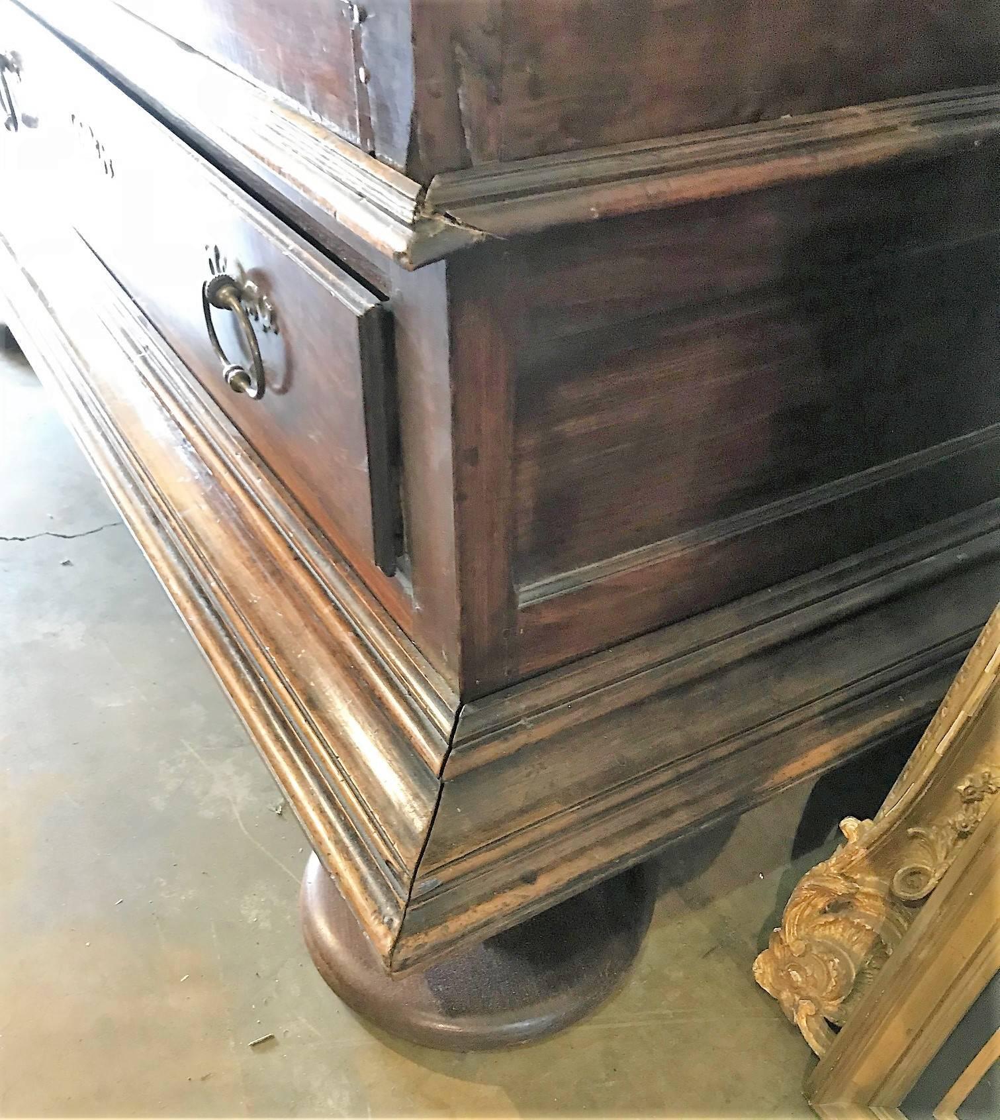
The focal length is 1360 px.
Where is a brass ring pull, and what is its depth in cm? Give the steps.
Pixel: (234, 304)
Endpoints: (215, 277), (253, 399)
Apparent size = √((253 - 215)² + (399 - 277)²) = 128 px
Real size ≈ 6.7 cm
Distance from the camera = focal length · real size / apparent size = 1360 · 6.7 / 128 = 71.2 cm
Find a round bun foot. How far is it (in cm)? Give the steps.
Pixel: (486, 972)
Endpoints: (324, 979), (633, 959)
Apparent size = √((633 - 324)² + (979 - 959)²) = 310 px
Real size ≈ 19.4 cm
Distance from the camera = focal length · real size / apparent size = 1360 · 19.4 / 310 = 85.1 cm
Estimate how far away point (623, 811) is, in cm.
67.2
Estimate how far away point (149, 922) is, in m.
0.92
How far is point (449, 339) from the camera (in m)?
0.56
